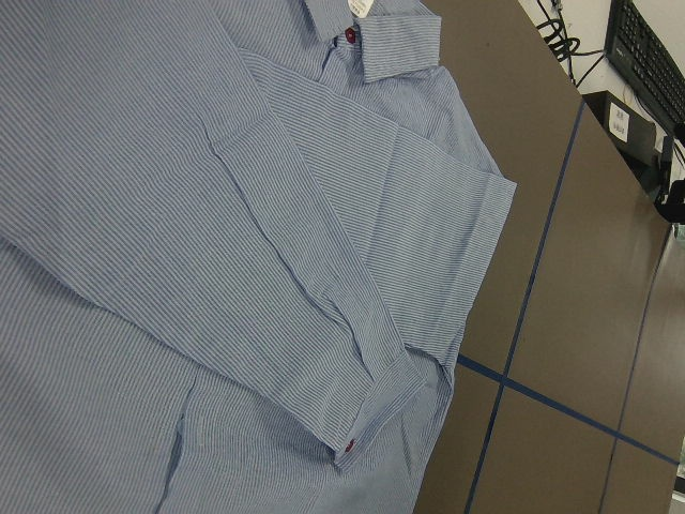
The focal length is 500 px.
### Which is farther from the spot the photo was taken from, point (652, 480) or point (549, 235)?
Point (652, 480).

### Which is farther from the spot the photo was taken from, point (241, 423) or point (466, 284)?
Point (466, 284).

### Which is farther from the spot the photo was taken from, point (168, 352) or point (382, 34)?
Point (382, 34).

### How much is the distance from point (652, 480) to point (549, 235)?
About 68.3 cm.

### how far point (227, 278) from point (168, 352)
About 6.3 cm.

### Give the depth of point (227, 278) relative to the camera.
About 35.1 cm.

